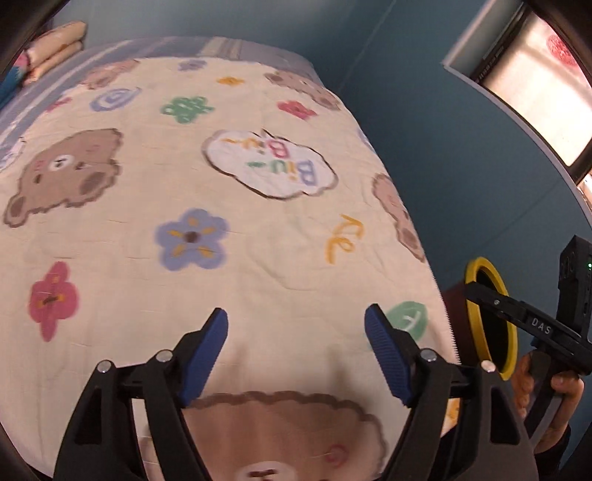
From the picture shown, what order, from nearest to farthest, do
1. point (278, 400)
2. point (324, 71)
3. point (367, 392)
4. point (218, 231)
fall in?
point (278, 400) → point (367, 392) → point (218, 231) → point (324, 71)

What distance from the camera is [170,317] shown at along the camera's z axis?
0.550ft

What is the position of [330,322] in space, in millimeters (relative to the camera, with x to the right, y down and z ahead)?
(34, 70, 213)

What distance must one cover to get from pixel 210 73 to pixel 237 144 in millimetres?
309

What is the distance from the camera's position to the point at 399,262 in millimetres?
285

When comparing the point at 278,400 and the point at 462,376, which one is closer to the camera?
the point at 462,376

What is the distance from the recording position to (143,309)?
6.32 inches

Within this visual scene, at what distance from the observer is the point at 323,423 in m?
0.153

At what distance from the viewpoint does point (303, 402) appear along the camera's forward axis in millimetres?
160

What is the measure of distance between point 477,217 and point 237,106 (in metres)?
0.709

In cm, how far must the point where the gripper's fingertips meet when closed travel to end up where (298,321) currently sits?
8.1

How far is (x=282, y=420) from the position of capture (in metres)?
0.146

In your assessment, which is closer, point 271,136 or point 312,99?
point 271,136

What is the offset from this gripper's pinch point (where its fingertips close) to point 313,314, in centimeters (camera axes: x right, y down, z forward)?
(1.7, 2.6, 8.2)

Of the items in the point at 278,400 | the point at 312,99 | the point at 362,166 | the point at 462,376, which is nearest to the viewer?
the point at 462,376

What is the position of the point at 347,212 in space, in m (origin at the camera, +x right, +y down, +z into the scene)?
(0.071, -0.054, 0.304)

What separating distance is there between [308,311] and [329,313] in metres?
0.022

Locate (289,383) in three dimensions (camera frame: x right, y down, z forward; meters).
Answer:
(-0.005, 0.110, 0.168)

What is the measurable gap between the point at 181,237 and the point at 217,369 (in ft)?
0.434

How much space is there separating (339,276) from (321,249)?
3.8cm

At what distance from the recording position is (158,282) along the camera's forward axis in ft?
0.586

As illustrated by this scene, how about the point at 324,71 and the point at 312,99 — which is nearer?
the point at 312,99

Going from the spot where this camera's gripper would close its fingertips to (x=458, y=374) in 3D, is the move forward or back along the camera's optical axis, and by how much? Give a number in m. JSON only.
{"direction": "back", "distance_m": 0.069}

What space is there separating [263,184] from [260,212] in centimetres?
4.7

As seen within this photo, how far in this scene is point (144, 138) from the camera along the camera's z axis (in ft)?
0.830

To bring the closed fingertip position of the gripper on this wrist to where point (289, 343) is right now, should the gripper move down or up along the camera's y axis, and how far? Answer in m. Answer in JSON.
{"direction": "down", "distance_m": 0.047}

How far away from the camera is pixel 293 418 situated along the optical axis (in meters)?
0.150
